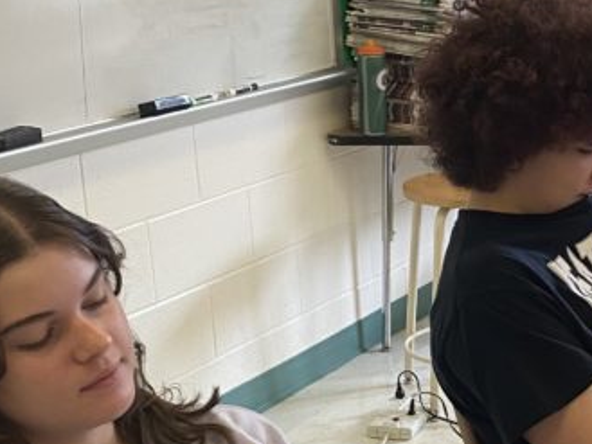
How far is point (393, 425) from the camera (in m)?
3.607
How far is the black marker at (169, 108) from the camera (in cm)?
316.6
